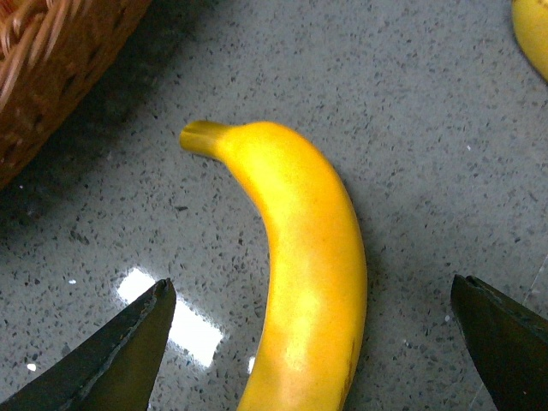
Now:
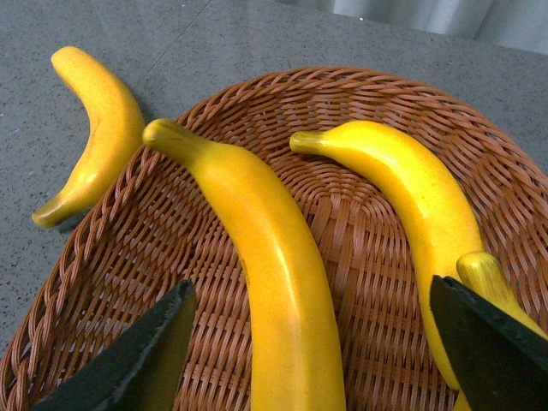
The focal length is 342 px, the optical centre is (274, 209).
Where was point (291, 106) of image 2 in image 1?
out of view
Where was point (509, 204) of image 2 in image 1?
out of view
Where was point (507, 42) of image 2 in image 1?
out of view
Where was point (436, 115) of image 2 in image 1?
out of view
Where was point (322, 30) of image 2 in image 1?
out of view
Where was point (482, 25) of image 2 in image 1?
out of view
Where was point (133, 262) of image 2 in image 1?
out of view
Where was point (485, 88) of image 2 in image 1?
out of view
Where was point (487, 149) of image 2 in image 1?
out of view
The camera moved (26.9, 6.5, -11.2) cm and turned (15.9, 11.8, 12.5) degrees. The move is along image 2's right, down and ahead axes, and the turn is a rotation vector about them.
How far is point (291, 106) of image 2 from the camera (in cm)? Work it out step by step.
Same point in image 1: out of view, so can't triangulate
Estimated depth ≈ 24.7 cm
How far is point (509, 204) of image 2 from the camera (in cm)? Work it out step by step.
Same point in image 1: out of view, so can't triangulate
Estimated depth ≈ 20.0 cm
